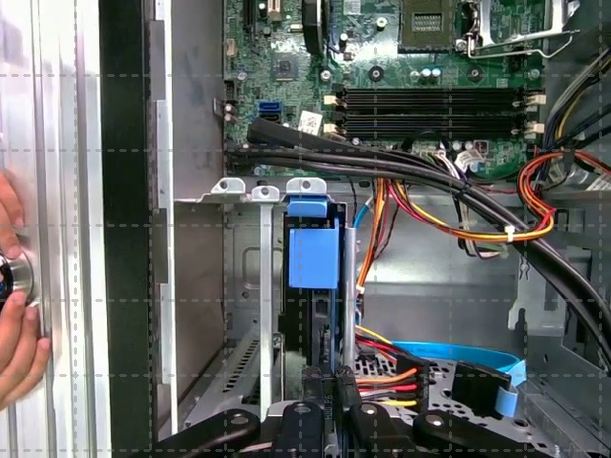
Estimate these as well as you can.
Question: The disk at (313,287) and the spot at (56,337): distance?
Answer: ~301mm.

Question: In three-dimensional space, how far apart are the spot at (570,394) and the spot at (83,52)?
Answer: ~462mm.

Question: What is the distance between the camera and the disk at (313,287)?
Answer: ~166mm.

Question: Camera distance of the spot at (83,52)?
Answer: ~327mm.

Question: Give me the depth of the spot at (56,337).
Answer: ~343mm.

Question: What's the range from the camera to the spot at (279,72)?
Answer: ~297mm.

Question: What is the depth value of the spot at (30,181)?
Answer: ~337mm.

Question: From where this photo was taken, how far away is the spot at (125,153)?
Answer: ~151mm.

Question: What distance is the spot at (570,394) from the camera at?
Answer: ~247mm.

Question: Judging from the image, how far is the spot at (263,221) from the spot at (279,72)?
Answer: ~177mm.

